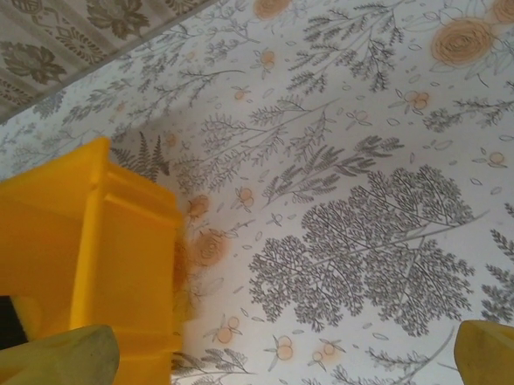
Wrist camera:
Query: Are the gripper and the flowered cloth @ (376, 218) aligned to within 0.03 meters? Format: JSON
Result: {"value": false}
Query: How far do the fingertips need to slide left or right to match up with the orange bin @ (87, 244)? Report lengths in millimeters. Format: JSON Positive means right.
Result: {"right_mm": -108}
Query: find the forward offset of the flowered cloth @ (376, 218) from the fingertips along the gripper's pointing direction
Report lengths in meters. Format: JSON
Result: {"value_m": 0.13}
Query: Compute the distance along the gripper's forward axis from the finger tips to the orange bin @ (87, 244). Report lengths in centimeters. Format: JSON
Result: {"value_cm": 9}
